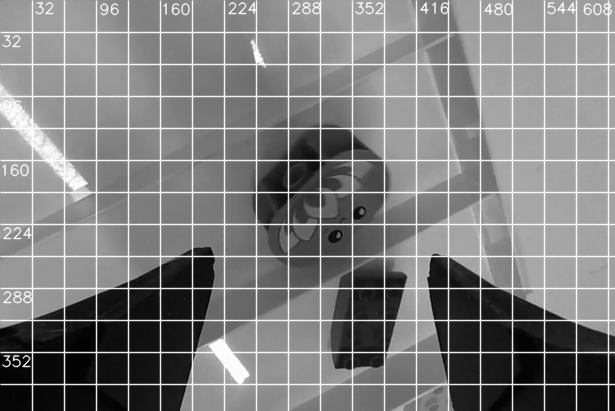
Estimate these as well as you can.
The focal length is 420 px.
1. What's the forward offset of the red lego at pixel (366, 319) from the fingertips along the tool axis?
2.1 cm
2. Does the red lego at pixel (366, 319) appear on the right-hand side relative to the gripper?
Yes
